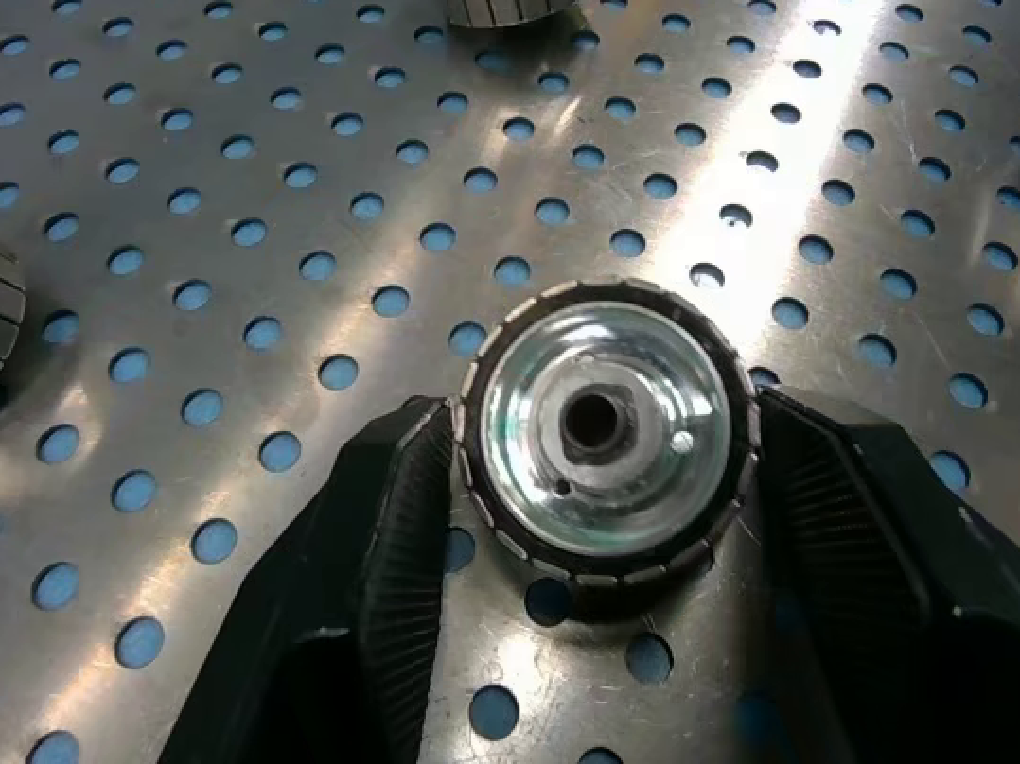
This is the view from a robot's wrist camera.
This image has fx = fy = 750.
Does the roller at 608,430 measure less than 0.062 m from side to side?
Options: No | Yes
Yes
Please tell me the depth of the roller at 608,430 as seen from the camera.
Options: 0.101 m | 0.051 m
0.101 m
